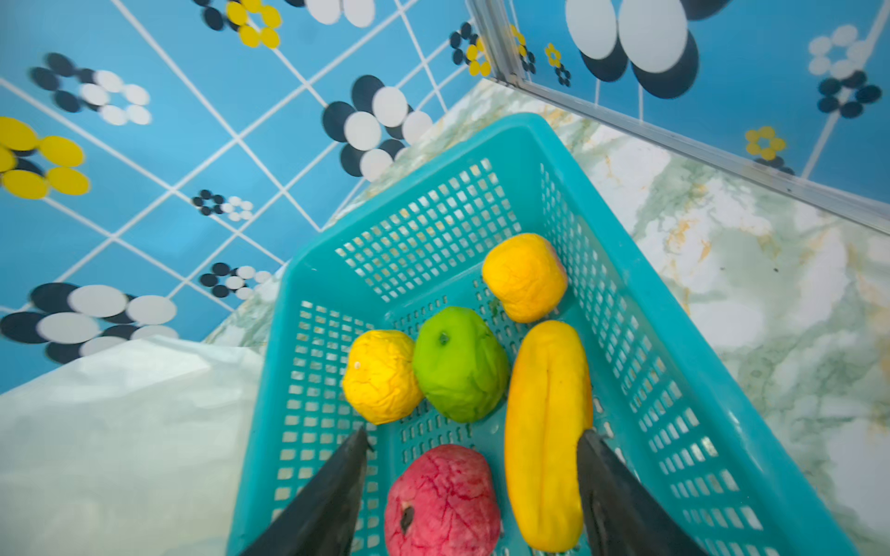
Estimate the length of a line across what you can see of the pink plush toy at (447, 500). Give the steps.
Actual size ≈ 6.6 cm
Edges: (387, 500), (496, 500)
Size in pixels = 496 - 387 = 109 px
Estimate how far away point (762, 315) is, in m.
0.201
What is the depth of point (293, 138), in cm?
45.3
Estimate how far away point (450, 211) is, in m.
0.283
